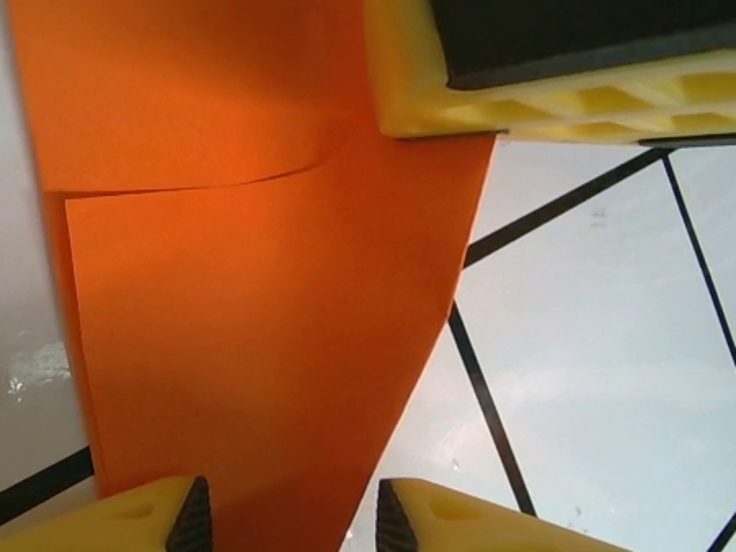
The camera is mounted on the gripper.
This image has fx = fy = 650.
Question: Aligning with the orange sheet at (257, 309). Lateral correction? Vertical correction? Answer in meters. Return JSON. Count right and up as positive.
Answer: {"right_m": -0.006, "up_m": 0.019}

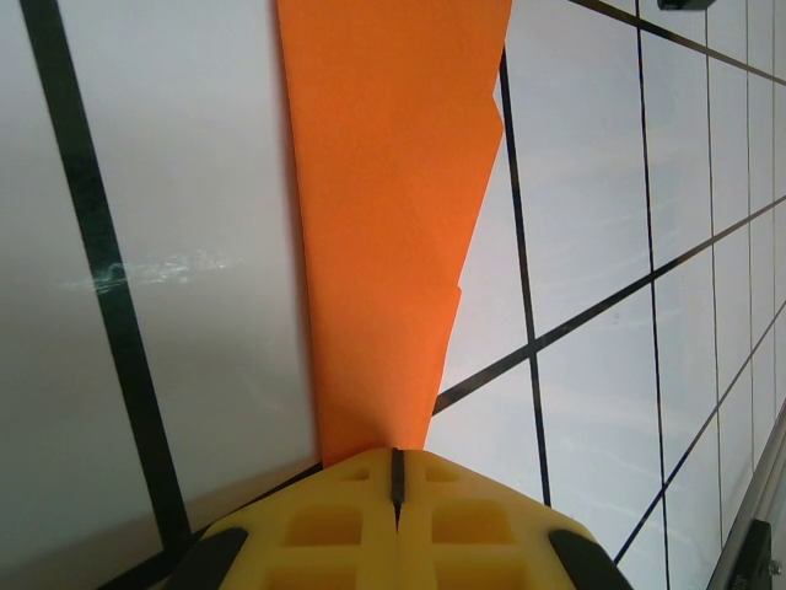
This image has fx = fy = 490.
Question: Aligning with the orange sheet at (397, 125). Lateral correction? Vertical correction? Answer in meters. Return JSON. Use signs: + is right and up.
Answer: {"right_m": 0.000, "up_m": 0.060}

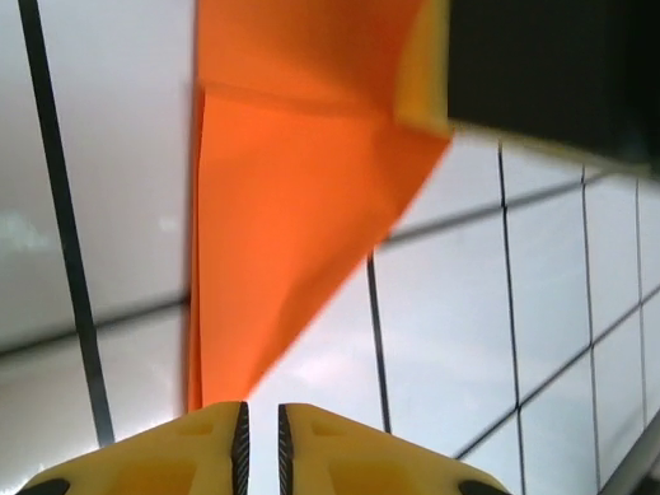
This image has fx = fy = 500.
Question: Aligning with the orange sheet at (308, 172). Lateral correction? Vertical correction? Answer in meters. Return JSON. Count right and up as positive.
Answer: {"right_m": 0.014, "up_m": 0.023}

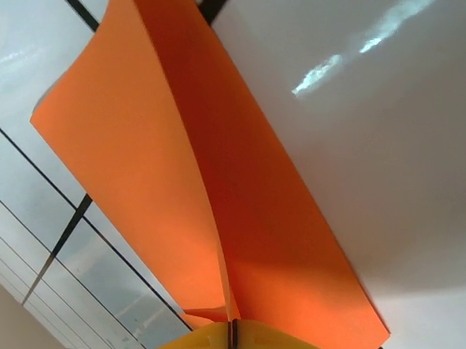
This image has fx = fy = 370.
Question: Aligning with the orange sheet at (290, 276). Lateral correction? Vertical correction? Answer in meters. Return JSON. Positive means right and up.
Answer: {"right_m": 0.015, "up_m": 0.012}

